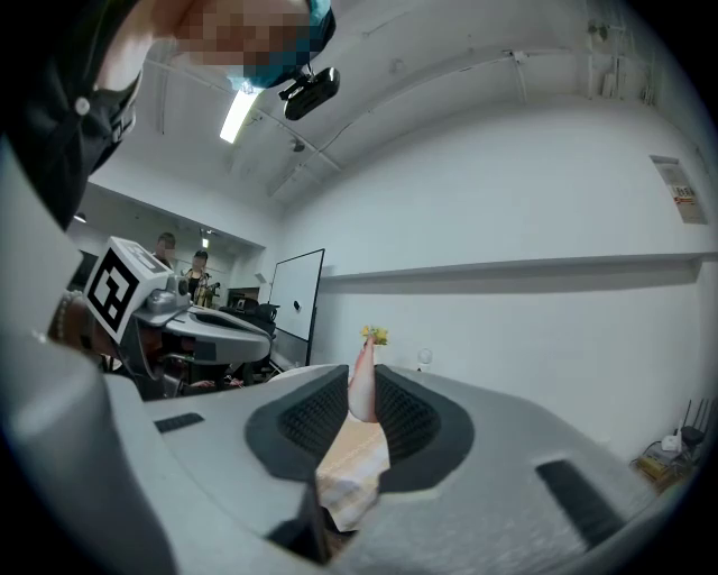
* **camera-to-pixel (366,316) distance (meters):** 1.55
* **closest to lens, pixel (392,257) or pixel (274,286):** pixel (392,257)
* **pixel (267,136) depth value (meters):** 1.88
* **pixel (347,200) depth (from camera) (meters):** 1.94
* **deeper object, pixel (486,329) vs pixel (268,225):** pixel (268,225)
